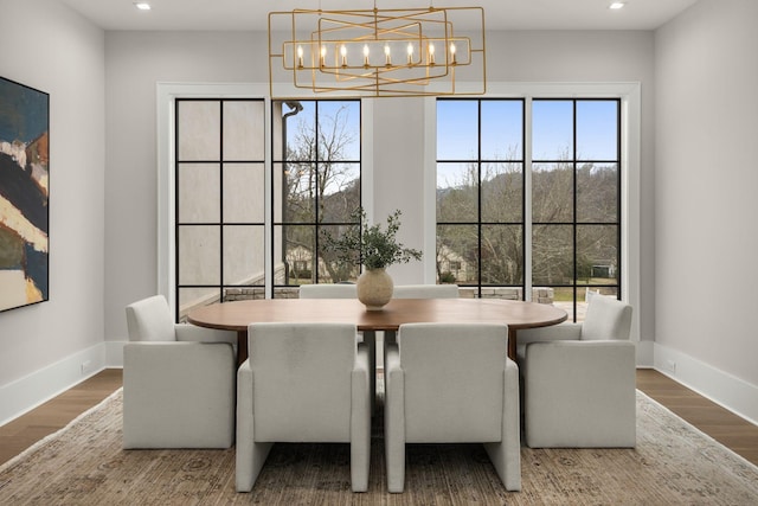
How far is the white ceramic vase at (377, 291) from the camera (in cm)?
348.2
